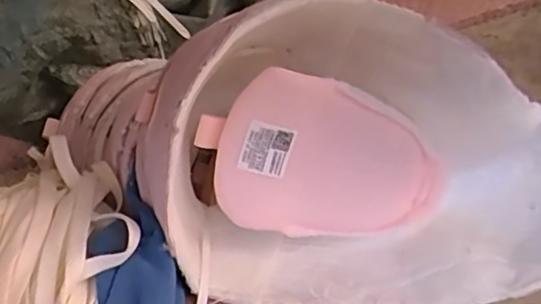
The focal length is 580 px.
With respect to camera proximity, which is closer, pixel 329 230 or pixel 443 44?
pixel 443 44

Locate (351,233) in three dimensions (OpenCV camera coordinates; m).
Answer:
(0.041, 0.041, 0.298)

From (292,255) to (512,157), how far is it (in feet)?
0.396

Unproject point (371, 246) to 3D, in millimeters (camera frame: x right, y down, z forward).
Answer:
(51, 48, 300)

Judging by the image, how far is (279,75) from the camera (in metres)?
0.273

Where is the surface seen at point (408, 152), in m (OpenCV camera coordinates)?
(0.069, 0.000, 0.296)

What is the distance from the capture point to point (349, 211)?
294 millimetres

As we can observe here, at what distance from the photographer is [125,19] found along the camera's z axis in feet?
2.058

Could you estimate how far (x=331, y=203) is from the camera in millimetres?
293

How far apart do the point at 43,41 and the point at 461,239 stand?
0.453 meters

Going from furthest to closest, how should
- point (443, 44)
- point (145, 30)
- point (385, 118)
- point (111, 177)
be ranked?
point (145, 30), point (111, 177), point (385, 118), point (443, 44)

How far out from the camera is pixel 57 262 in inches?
9.65

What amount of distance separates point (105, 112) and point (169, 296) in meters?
0.163

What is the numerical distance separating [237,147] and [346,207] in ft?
0.208

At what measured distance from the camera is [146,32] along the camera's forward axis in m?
0.638

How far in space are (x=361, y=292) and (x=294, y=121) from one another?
8.7 cm

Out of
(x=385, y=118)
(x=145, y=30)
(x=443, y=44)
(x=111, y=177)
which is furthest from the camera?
(x=145, y=30)

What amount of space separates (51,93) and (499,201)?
20.11 inches

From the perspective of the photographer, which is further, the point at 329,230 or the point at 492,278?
the point at 329,230

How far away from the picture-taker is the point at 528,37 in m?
0.957

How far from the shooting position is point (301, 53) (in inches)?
12.60

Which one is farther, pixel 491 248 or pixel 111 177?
pixel 111 177

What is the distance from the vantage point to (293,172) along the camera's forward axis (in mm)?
290
